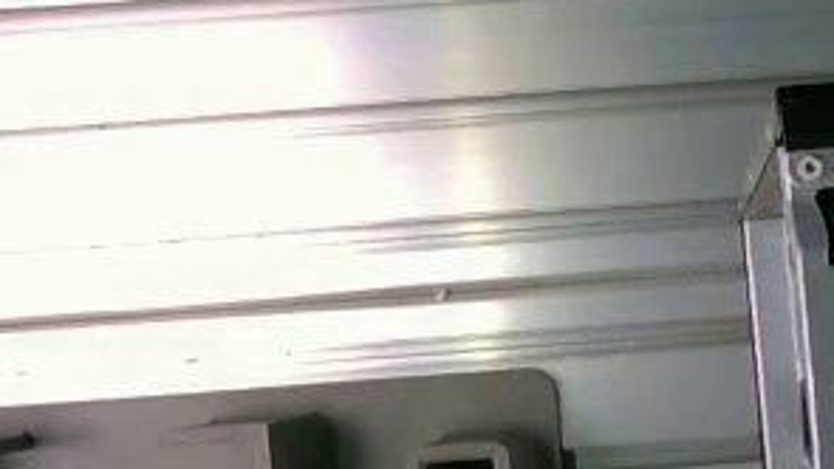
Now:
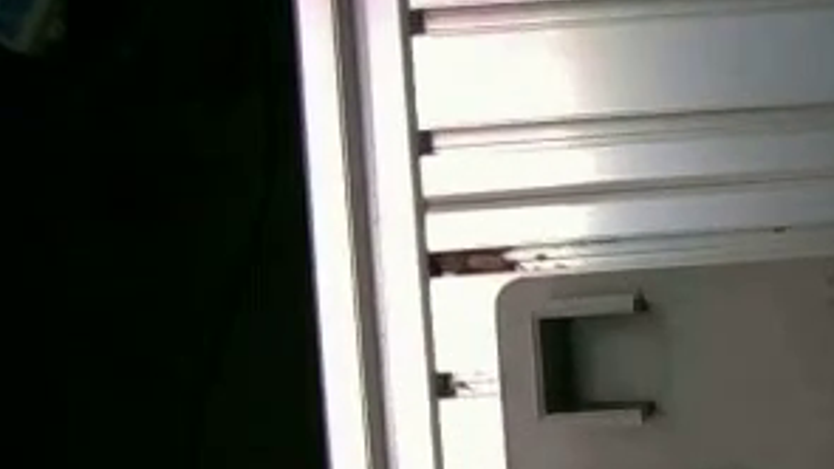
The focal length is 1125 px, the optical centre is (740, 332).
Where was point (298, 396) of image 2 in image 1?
hidden
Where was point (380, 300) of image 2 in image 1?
out of view
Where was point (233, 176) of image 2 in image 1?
hidden
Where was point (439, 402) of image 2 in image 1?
out of view
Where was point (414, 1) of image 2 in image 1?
out of view
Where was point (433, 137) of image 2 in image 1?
out of view
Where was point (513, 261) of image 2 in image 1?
out of view
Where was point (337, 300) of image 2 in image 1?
out of view
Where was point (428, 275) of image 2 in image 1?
out of view
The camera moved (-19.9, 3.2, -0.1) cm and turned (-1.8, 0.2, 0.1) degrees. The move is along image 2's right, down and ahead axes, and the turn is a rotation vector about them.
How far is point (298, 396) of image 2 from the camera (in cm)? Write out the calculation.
Match in image 1: hidden, so can't triangulate
Depth ≈ 119.2 cm
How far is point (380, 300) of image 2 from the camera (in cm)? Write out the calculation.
Match in image 1: out of view, so can't triangulate
Depth ≈ 37.3 cm
